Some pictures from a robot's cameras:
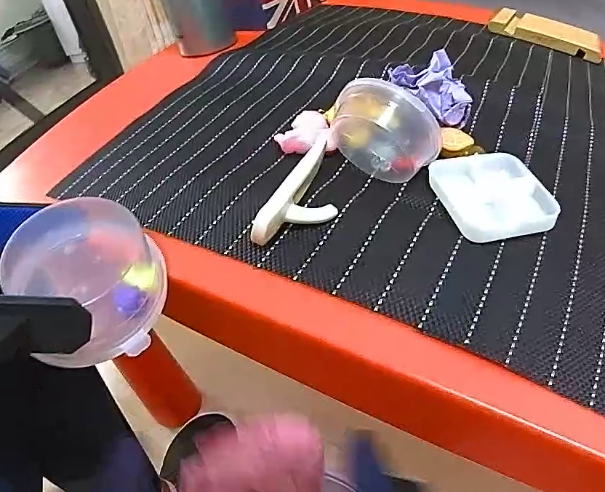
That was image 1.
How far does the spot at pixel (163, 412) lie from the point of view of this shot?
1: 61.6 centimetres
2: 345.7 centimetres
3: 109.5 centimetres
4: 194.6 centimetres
1
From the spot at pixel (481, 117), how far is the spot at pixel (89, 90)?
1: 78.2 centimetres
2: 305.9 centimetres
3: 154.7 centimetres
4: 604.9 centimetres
3
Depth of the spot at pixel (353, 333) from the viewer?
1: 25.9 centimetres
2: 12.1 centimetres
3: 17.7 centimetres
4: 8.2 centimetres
3
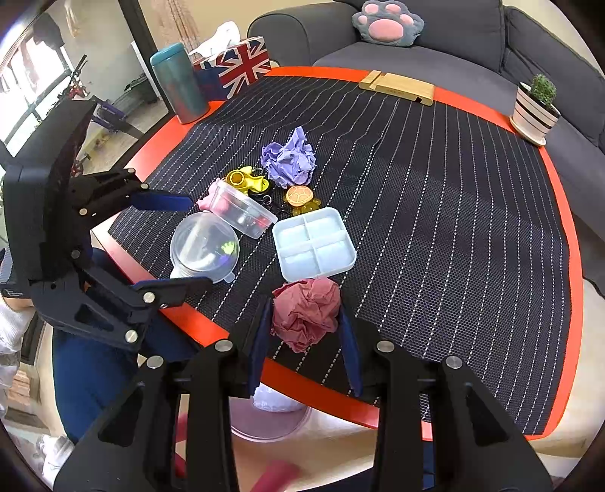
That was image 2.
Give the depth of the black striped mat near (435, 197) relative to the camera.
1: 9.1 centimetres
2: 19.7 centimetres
2
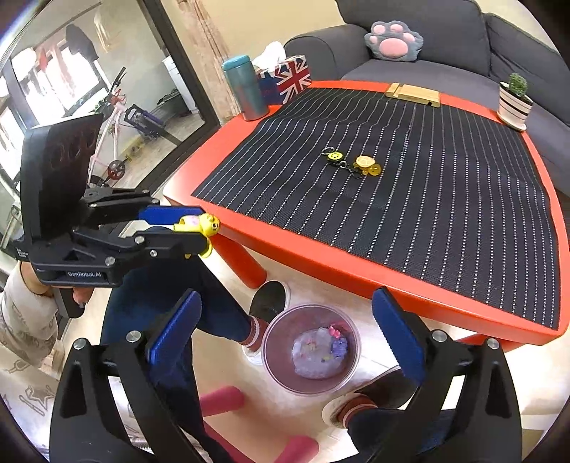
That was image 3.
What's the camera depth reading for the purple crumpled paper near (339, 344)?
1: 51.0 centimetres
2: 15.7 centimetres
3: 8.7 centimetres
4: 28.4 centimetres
1
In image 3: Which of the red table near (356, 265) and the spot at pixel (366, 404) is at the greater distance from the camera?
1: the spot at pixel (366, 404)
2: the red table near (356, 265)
1
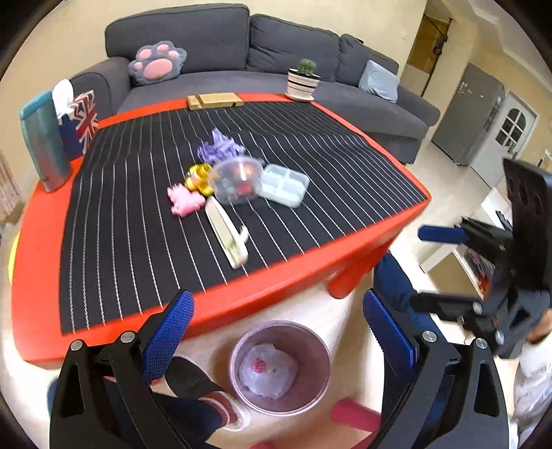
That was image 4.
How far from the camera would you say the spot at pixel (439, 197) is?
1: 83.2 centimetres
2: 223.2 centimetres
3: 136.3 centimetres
3
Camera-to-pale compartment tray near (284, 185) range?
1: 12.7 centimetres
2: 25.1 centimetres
2
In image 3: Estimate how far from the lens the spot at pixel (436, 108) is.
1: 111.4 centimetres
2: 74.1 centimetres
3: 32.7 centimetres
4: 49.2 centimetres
3
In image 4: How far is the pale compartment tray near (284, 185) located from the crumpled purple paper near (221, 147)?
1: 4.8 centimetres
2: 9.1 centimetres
2
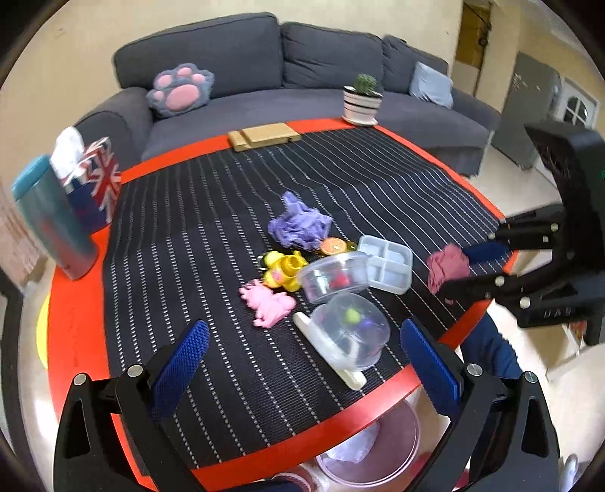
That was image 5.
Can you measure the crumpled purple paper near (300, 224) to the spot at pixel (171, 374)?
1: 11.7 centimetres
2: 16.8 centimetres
2
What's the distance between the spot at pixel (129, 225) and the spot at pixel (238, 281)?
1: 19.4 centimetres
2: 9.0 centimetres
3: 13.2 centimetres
1
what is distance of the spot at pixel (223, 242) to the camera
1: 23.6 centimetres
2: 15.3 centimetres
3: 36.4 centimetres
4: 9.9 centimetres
1
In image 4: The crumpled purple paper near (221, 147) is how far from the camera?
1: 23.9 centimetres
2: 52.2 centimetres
1
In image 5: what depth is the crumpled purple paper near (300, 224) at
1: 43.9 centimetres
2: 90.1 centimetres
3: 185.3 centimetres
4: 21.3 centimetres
4
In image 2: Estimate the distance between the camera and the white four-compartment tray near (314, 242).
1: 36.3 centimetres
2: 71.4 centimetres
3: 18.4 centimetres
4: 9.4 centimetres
3
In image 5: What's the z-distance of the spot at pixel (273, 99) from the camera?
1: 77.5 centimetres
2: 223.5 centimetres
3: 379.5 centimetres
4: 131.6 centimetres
1
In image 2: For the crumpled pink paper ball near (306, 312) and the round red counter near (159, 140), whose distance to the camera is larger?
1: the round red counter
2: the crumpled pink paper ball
1
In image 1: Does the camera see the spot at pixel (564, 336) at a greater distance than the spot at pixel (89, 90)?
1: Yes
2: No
2
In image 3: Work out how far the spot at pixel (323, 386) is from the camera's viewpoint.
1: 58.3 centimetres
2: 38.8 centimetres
2
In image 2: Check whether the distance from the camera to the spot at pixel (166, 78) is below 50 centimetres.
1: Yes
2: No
1
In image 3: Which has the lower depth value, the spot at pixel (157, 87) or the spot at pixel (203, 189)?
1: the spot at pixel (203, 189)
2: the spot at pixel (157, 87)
1
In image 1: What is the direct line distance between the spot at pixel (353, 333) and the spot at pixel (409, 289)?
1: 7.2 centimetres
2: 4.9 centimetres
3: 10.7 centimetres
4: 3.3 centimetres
4
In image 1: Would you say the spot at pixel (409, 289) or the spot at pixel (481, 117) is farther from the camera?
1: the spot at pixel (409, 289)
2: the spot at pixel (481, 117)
2
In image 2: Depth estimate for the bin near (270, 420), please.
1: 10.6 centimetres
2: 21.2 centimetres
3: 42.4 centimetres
3
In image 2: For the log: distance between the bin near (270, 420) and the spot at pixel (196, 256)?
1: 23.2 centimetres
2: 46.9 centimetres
2
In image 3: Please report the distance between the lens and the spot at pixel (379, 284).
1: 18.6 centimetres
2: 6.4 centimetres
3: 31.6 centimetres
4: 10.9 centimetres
1
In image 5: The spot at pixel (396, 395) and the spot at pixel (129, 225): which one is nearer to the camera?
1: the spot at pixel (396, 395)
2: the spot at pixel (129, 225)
1
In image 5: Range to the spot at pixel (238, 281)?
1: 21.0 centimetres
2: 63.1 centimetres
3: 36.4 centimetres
1
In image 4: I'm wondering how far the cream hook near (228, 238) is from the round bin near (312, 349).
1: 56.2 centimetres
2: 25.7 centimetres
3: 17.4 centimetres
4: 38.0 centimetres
4
